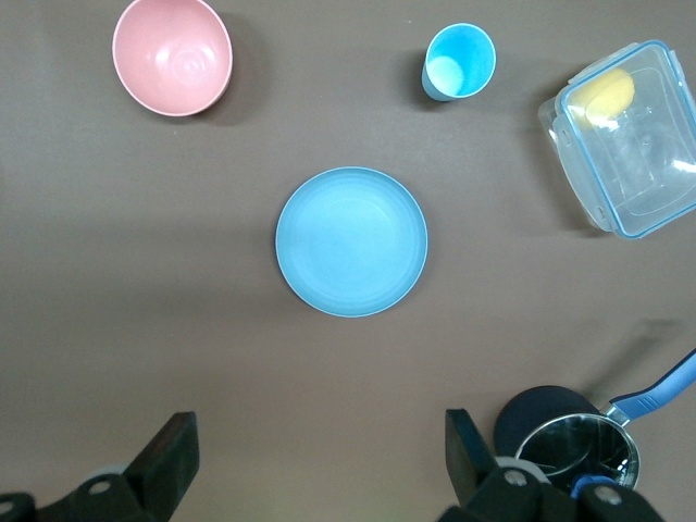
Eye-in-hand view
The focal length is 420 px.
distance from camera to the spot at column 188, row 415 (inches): 5.7
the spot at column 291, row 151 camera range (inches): 21.6
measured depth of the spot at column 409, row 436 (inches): 24.8
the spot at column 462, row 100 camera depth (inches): 21.3
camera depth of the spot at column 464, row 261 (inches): 22.9
